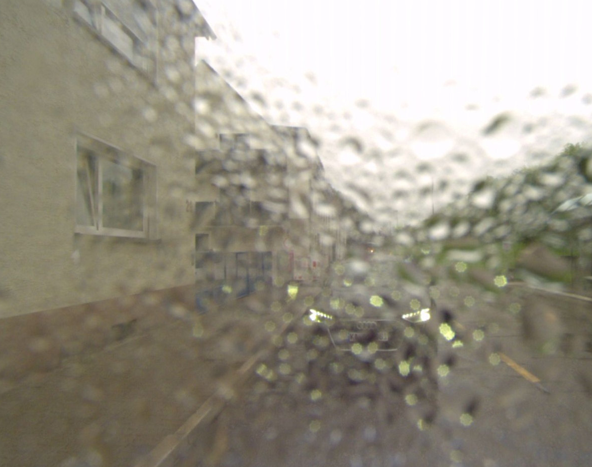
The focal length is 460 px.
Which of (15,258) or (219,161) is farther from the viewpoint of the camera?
(219,161)

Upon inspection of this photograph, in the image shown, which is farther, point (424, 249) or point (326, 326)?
point (424, 249)

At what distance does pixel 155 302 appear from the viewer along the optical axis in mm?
8764

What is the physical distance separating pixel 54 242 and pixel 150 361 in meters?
2.08

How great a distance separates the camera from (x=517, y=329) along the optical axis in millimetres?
8710

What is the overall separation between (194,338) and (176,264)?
1813 mm

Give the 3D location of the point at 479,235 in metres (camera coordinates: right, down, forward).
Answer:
(14.97, 0.12, 34.93)

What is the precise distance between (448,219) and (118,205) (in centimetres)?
4354

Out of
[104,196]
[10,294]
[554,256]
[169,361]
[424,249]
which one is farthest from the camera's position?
[424,249]

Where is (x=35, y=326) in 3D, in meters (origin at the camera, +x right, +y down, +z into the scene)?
(-2.88, 1.08, 5.72)

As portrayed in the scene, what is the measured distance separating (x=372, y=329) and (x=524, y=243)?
77.7 ft

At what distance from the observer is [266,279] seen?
18895 millimetres

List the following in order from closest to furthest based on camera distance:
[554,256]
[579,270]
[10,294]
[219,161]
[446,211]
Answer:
[10,294] → [579,270] → [554,256] → [219,161] → [446,211]

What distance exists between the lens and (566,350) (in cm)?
675

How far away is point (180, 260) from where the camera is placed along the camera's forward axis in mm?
9949

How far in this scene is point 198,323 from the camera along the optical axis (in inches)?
422

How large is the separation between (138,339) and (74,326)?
1767mm

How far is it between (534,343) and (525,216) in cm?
2015

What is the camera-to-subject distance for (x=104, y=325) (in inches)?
278

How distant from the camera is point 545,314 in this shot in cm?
1064

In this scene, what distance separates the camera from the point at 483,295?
15.2 m

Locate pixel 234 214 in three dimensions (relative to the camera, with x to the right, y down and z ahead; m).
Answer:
(-3.04, -1.00, 25.90)

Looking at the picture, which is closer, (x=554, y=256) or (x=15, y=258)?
(x=15, y=258)
